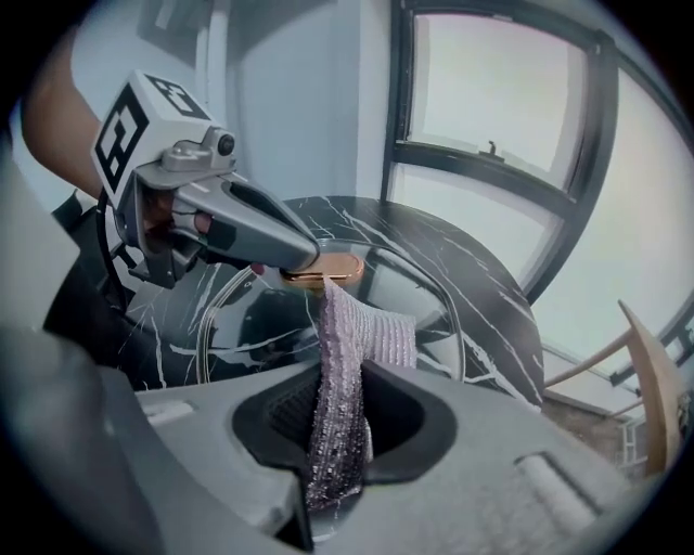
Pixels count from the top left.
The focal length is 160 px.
| how much farther the knob at pixel x=324, y=267 is than the spot at pixel x=257, y=244 | 4.5 cm. |
| the spot at pixel x=213, y=218 distance from the knob at pixel x=324, y=267 | 9.0 cm. |
| estimated depth of the spot at pixel x=246, y=205 | 9.3 cm. |
| est. distance the spot at pixel x=374, y=250 to the spot at pixel x=406, y=154 | 64.8 cm. |
| depth of the spot at pixel x=374, y=250 | 28.7 cm. |
| the spot at pixel x=365, y=167 depth estimate | 55.4 cm. |
| the spot at pixel x=213, y=218 camera range | 7.4 cm. |
| the spot at pixel x=416, y=152 distance from lens | 58.9 cm. |
